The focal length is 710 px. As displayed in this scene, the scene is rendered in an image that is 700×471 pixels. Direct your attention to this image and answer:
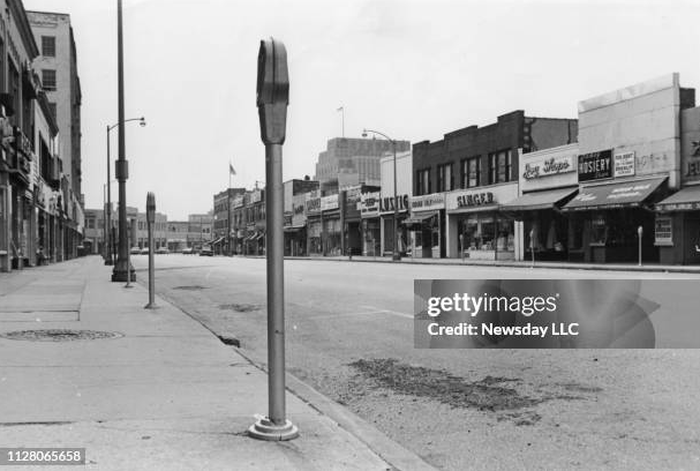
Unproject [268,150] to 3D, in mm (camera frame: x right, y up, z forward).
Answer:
(-512, 531, 4469)

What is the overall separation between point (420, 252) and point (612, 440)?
45230 millimetres

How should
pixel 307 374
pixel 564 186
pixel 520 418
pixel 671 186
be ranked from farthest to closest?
1. pixel 564 186
2. pixel 671 186
3. pixel 307 374
4. pixel 520 418

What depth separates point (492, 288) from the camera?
478 inches

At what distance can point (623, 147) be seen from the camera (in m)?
31.7

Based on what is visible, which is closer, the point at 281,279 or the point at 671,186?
the point at 281,279

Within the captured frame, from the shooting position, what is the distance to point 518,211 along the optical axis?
37.3 m

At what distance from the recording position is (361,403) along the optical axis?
6.15 metres

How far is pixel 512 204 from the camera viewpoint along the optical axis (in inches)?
1472

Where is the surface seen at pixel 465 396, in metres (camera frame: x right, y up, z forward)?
(0.99, -1.39, 6.16)

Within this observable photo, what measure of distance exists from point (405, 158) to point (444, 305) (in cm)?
4295

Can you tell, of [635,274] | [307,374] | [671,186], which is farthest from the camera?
[671,186]

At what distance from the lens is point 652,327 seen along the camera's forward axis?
31.2ft

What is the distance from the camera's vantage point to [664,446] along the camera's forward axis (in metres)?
4.59

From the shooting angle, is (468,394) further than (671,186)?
No

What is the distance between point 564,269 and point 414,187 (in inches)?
967

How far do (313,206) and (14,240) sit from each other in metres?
43.3

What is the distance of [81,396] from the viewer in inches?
223

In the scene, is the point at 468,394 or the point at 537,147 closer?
the point at 468,394

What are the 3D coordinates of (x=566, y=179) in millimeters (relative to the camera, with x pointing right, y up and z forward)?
(10855, 2801, 35739)

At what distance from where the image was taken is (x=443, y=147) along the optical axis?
4805cm

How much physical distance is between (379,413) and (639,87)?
2915 centimetres

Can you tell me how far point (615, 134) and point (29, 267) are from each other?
27313 mm
